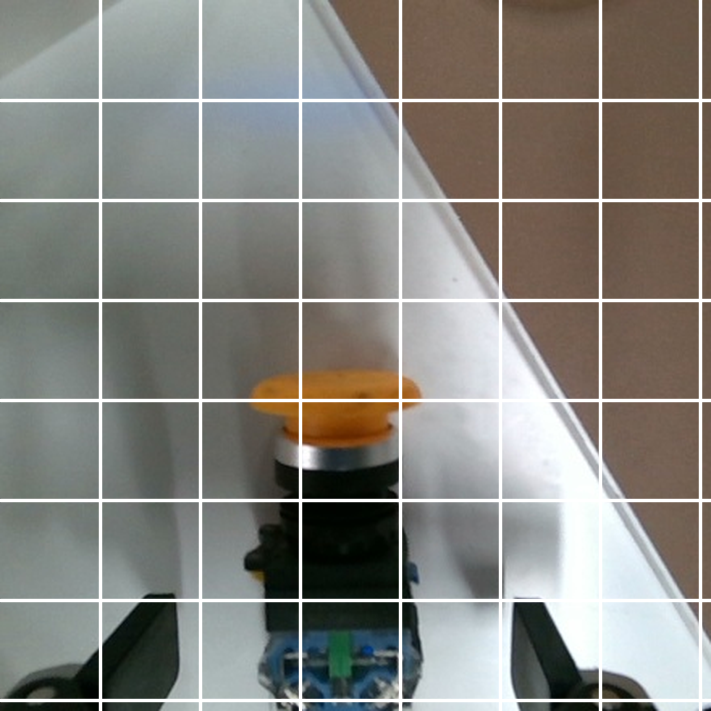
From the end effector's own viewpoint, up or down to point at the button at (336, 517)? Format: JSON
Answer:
{"value": "up"}
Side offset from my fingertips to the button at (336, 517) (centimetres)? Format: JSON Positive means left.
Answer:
{"left_cm": 0.2}
